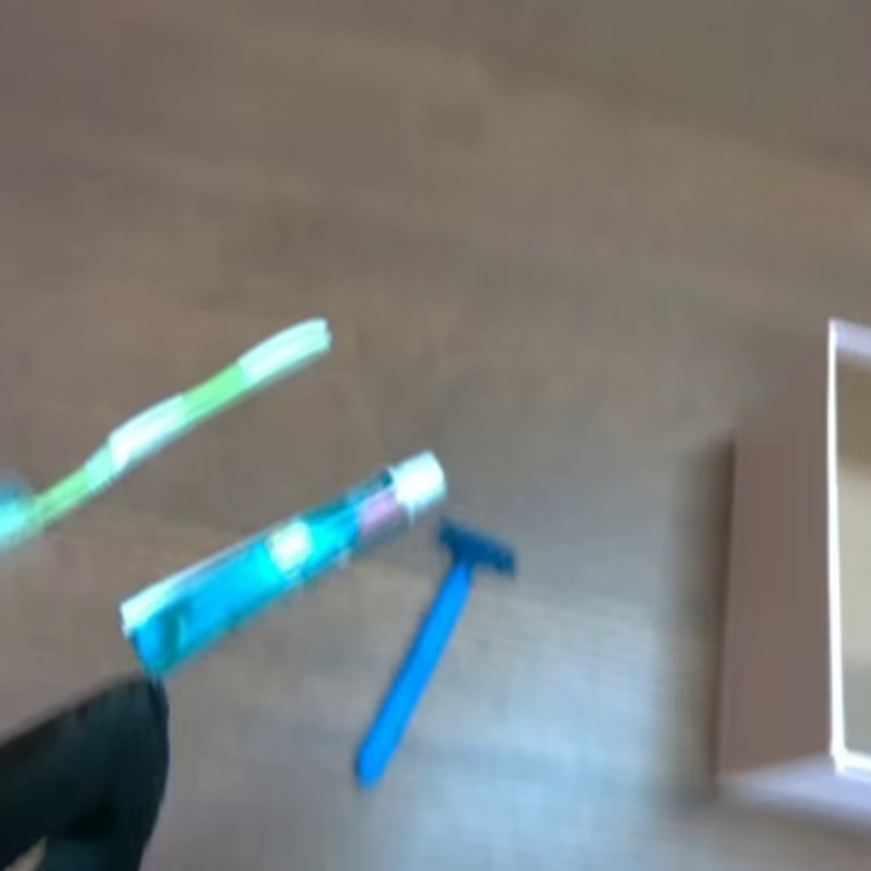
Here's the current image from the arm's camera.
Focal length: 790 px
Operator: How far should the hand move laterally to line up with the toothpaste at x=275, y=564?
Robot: 12.0 centimetres left
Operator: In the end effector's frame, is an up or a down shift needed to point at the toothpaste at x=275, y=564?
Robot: down
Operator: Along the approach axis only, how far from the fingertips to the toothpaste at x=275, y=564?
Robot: approximately 20.9 centimetres
